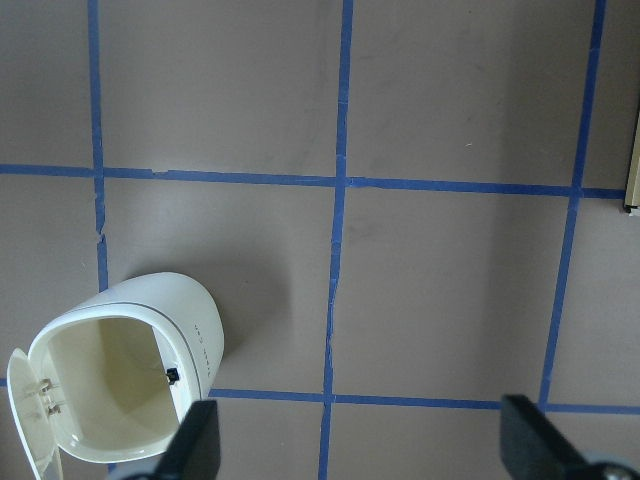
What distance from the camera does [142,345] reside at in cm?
49.7

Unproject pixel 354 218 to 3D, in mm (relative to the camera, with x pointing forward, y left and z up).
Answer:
(472, -29, 19)

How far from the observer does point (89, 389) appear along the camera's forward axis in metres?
0.425

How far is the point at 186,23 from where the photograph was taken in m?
0.436

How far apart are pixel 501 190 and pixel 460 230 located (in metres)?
0.056

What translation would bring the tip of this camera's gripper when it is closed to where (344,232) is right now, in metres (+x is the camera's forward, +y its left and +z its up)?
(0.316, -0.008, 0.065)

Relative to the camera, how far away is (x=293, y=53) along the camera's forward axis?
0.441 meters

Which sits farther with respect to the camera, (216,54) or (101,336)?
(101,336)

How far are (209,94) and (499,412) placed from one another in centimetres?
45.7

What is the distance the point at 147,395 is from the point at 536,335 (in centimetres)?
41.5

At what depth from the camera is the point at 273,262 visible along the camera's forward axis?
48.3cm

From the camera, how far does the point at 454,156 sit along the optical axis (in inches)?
18.05

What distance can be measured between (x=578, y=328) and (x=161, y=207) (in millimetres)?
456

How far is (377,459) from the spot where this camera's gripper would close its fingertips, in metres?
0.418

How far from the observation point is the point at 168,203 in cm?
47.1

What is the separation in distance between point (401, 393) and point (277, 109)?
1.084 ft

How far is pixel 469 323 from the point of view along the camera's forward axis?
493mm

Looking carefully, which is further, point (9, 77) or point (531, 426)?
point (9, 77)

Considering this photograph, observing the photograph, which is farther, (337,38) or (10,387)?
(337,38)

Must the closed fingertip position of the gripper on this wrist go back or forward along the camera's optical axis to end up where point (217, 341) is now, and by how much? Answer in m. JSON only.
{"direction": "forward", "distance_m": 0.290}

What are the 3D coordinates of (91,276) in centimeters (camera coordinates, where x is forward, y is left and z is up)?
(48.8, 24.8, -4.2)

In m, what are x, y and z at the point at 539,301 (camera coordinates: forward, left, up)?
(0.487, -0.225, -0.068)

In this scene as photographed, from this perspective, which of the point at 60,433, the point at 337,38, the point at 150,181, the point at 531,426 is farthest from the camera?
the point at 150,181

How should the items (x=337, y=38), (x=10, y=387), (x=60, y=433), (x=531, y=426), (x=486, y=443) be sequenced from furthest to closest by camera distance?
(x=486, y=443) > (x=337, y=38) > (x=60, y=433) > (x=10, y=387) > (x=531, y=426)

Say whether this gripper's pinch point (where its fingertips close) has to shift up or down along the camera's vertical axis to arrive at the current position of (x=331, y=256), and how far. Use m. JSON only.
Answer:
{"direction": "up", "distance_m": 0.040}

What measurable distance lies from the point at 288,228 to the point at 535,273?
0.856 ft

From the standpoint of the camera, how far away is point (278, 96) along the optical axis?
44.9 cm
